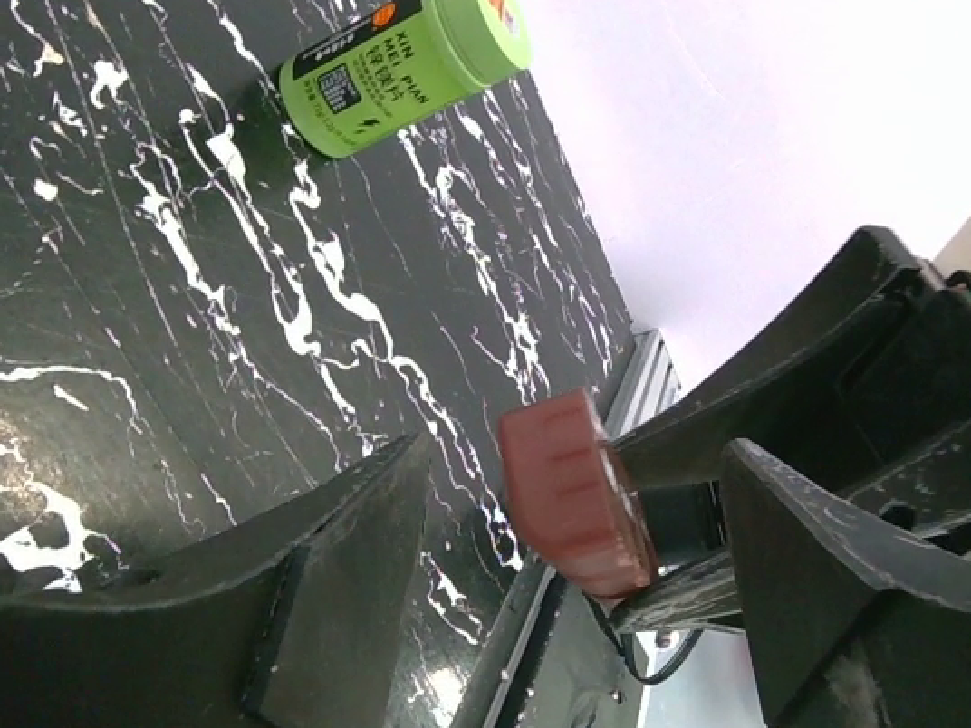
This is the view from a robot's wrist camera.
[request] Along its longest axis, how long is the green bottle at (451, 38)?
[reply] Approximately 114 mm.
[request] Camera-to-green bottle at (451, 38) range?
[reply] Approximately 289 mm.
